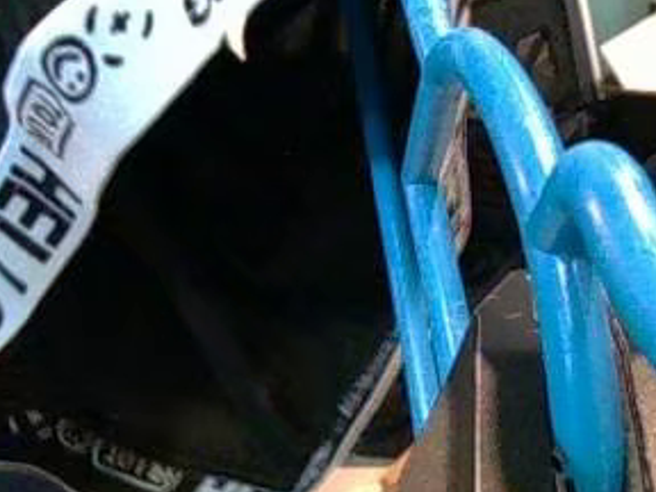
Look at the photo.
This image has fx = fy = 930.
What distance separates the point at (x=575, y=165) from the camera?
approx. 2.7 in
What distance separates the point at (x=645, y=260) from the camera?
approx. 2.3 in
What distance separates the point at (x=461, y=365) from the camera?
approx. 3.1 in
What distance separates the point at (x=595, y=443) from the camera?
approx. 2.8 in
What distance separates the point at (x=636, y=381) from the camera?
approx. 2.8 in
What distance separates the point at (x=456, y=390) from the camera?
approx. 3.0 in
